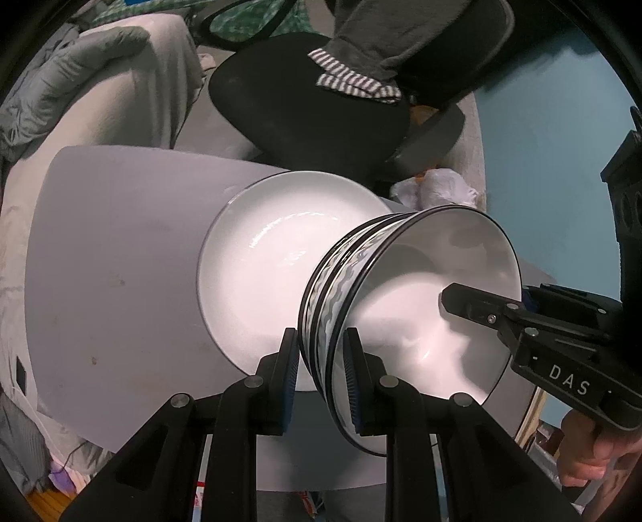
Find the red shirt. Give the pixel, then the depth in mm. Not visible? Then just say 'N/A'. N/A
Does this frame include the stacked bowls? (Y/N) Y
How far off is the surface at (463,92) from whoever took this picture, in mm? 681
